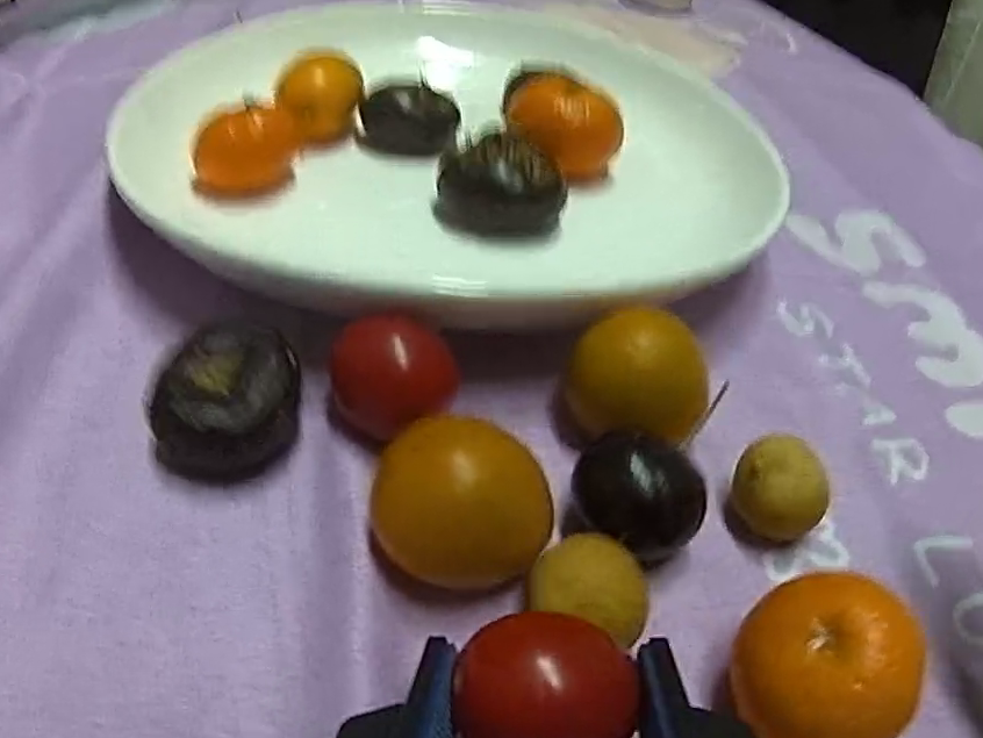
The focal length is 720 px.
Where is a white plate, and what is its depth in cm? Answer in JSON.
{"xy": [695, 195], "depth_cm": 26.4}
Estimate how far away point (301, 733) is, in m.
0.124
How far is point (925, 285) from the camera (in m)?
0.277
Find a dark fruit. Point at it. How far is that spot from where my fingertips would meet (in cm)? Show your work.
Where the fingertips would meet: at (542, 662), depth ~ 13.1 cm
Dark fruit: at (637, 489), depth ~ 14.9 cm
Forward = object depth - fingertip depth = 14.9 - 13.1 = 1.8 cm
Right of the fingertips ~ 2.0 cm
Down from the fingertips ~ -3.2 cm
Straight-line distance = sqrt(forward**2 + right**2 + down**2) = sqrt(1.8**2 + 2.0**2 + (-3.2)**2) = 4.2 cm
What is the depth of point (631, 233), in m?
0.242
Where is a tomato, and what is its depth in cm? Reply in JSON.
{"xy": [546, 694], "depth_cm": 10.4}
